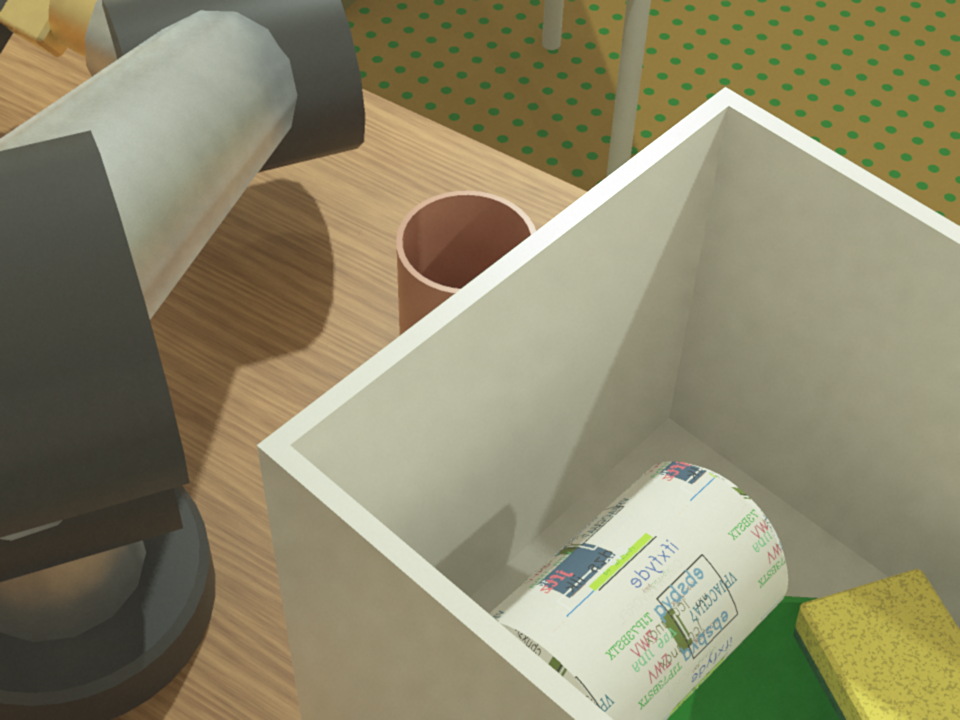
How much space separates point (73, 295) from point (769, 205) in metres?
0.35

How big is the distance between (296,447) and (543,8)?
1935 millimetres

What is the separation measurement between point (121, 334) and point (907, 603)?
390mm

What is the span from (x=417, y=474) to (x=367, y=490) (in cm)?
3.2

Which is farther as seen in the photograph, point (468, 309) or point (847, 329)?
point (847, 329)

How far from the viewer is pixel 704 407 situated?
0.78 metres

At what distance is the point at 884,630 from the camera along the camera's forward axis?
25.24 inches

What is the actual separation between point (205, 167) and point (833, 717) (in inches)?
14.50

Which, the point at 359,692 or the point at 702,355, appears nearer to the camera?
the point at 359,692

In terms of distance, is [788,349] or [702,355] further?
[702,355]

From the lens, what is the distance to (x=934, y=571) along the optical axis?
718mm

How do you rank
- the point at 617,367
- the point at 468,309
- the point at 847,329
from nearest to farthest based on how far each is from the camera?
the point at 468,309, the point at 847,329, the point at 617,367

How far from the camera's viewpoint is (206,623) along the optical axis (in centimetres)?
71.9

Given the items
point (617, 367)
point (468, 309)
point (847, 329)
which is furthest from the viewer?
point (617, 367)

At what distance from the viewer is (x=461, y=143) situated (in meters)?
0.94

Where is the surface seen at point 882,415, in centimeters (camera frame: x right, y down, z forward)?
(17.9, 2.5, 68.0)

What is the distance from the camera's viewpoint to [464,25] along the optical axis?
2.34 meters

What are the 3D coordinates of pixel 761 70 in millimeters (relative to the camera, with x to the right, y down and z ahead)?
(421, -433, 2286)

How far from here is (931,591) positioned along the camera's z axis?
654 mm

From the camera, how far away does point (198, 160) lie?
0.58 metres

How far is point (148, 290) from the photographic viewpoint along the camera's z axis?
50.4cm

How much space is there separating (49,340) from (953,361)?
1.269 ft

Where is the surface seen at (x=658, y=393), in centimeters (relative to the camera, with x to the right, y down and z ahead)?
(9.0, 1.7, 77.2)
